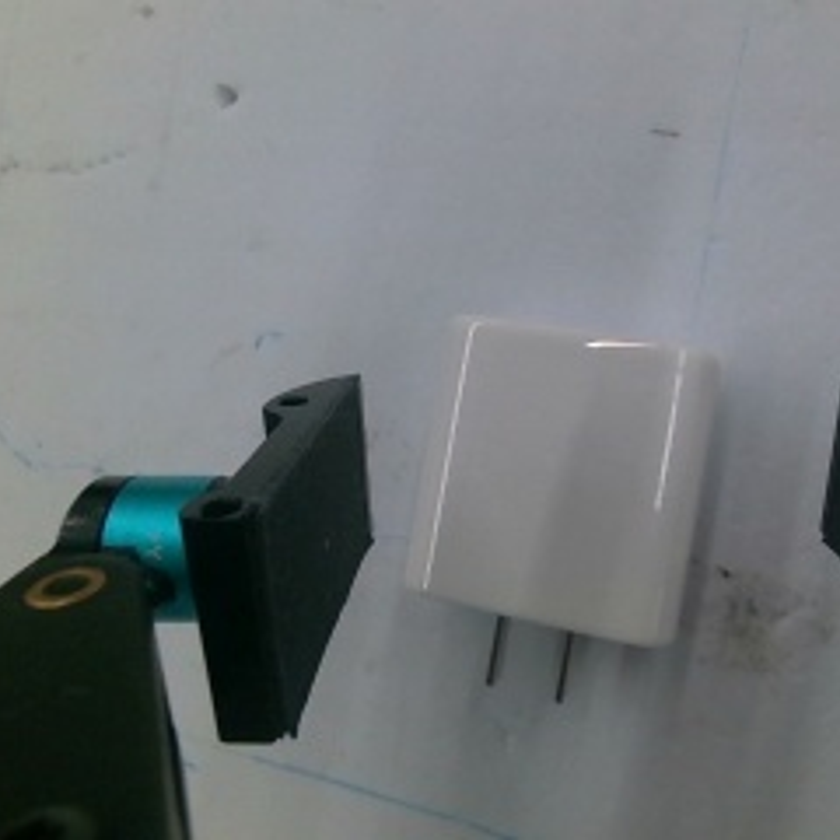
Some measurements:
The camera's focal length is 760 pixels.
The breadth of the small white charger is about 46 mm.
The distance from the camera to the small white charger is 126 mm.
